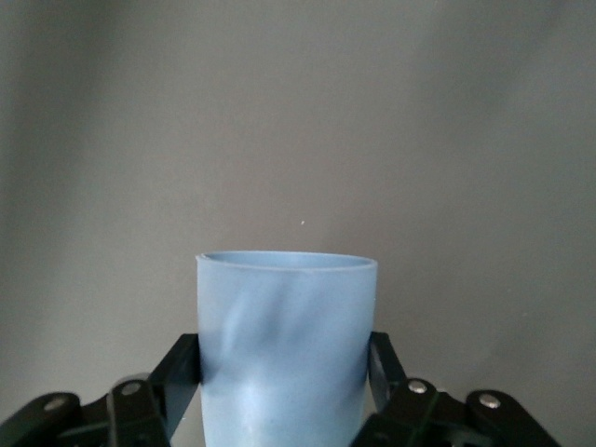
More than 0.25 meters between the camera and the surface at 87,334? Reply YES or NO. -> YES
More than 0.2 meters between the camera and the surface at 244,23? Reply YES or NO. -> YES
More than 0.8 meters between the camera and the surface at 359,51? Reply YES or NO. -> NO
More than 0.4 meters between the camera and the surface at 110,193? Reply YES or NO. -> YES
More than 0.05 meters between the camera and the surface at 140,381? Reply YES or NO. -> YES
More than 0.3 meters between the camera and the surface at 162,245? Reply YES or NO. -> YES
